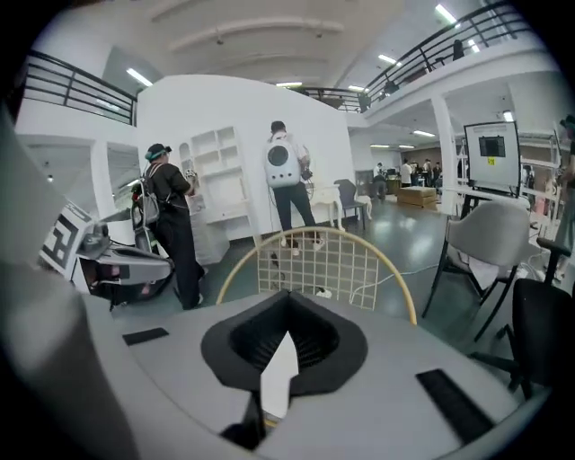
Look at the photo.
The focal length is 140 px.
Looking at this photo, is the spot at 391,301 farther from the camera than the spot at 298,135?

No

Please tell me the depth of the spot at 196,255 as seen from the camera. Use feet.

5.7 feet

Say whether the spot at 260,178 is located less than 4 feet from the camera that shot this.

No

I wonder if the spot at 296,254 is further away from the camera than the spot at 325,157.

No

i need the depth for the spot at 333,152
Use feet.

6.9 feet

